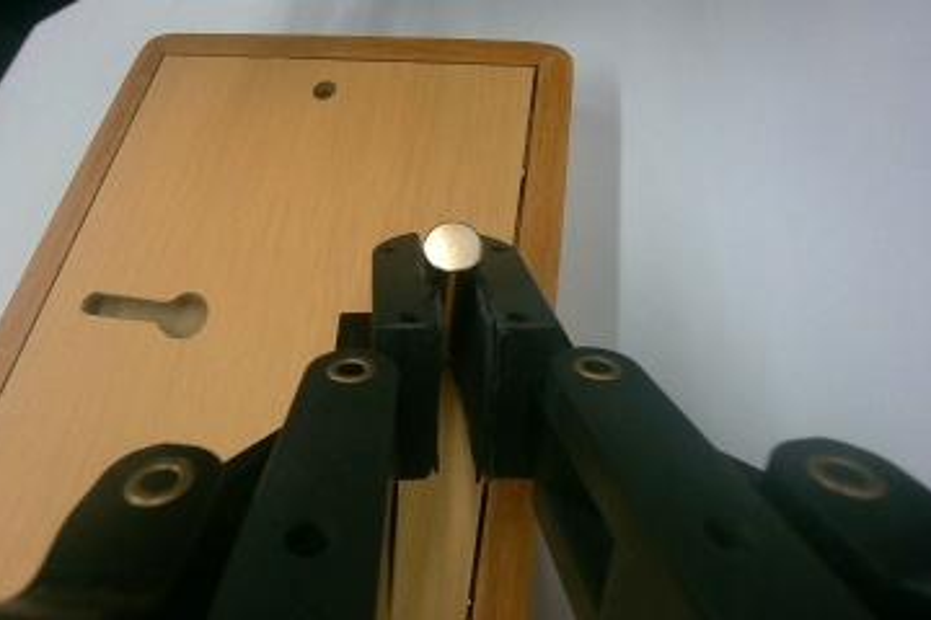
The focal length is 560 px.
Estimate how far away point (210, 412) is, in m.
0.12
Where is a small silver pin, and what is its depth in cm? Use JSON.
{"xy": [451, 244], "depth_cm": 10.0}
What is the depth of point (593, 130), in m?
0.15
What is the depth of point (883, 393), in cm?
9.8
